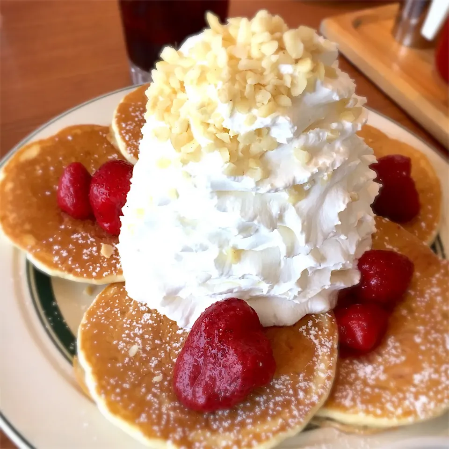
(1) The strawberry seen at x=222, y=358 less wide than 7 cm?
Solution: yes
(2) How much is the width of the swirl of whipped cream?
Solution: 11.4 cm
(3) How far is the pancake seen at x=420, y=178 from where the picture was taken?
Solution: 37.6 cm
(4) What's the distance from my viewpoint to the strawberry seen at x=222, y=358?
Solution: 26.4 cm
